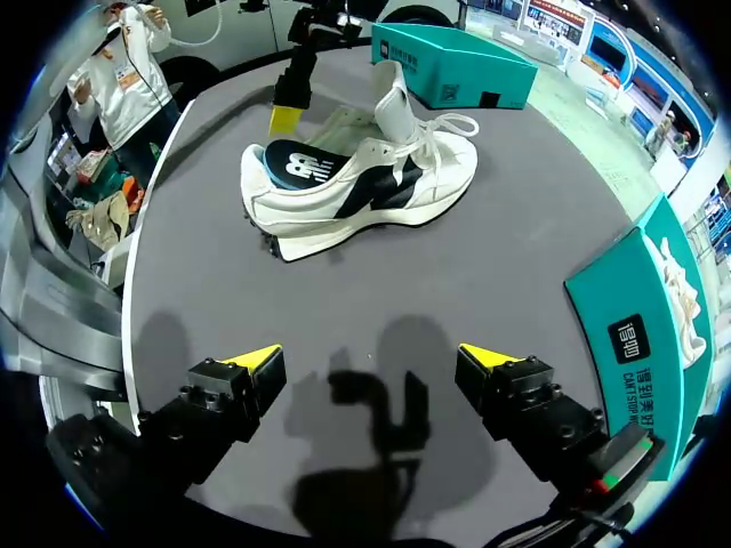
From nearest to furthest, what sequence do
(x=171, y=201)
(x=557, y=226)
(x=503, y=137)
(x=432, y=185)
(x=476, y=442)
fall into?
(x=476, y=442), (x=432, y=185), (x=557, y=226), (x=171, y=201), (x=503, y=137)

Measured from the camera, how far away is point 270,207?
0.652 ft

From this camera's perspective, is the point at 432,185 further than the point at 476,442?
Yes

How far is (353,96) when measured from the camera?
0.44 meters

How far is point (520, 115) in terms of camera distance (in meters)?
0.43

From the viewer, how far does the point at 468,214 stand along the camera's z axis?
0.29m

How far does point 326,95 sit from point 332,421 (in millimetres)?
588

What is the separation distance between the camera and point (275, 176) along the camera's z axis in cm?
18.5

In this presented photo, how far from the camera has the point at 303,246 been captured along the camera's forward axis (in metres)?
0.26

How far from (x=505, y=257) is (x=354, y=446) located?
266mm

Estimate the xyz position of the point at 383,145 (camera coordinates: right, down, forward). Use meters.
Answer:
(0.011, -0.103, 0.195)

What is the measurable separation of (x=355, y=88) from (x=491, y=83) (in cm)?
31.0

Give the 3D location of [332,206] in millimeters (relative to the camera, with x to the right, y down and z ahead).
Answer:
(-35, -52, 216)

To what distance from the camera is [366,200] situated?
0.23 meters

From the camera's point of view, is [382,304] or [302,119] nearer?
[382,304]

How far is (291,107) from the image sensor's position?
0.482 feet

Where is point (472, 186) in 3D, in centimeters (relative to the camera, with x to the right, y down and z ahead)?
(14.4, -10.8, 31.2)

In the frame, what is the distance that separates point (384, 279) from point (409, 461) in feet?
0.63

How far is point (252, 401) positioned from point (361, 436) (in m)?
0.16

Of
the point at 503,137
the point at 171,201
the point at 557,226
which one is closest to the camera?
the point at 557,226

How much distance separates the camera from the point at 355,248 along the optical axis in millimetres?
271

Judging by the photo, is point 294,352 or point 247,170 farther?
point 294,352

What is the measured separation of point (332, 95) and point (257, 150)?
381mm
